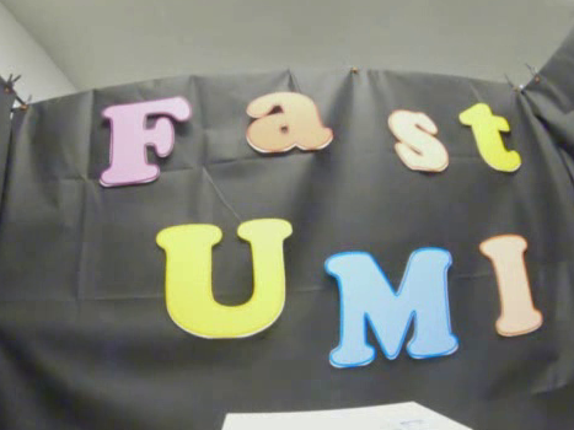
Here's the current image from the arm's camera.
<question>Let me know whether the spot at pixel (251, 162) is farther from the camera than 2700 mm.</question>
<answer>no</answer>
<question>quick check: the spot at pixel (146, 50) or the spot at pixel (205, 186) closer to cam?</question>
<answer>the spot at pixel (205, 186)</answer>
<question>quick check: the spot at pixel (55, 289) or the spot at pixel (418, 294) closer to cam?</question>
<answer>the spot at pixel (55, 289)</answer>
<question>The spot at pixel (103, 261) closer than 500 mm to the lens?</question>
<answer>no</answer>
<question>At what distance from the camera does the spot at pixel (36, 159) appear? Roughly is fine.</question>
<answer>about 1072 mm</answer>
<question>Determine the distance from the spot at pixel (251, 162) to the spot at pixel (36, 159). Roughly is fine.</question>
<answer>about 689 mm</answer>
